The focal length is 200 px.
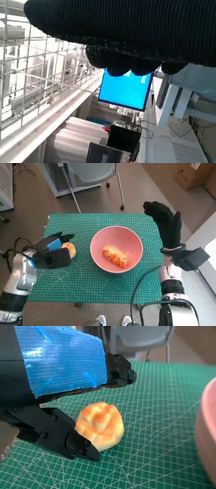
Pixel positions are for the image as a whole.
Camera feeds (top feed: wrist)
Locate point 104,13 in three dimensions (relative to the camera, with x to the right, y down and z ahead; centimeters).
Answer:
(-0.1, -2.3, 6.9)

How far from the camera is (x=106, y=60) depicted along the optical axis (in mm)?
107

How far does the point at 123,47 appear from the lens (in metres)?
0.07

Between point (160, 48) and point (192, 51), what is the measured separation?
1.0 centimetres

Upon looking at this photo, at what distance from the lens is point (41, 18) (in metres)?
0.08

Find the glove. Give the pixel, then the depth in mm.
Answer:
(169, 20), 62 mm

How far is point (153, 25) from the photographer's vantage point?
0.06 metres

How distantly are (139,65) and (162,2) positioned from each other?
0.06 m

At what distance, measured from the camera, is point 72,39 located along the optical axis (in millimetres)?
80

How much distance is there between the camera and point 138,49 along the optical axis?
0.07 meters

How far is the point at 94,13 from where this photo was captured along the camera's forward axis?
7.1cm

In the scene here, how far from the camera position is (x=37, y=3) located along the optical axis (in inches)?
3.16

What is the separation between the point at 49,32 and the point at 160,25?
4.3 centimetres

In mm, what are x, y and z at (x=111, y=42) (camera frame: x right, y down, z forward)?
(1, -14, 73)
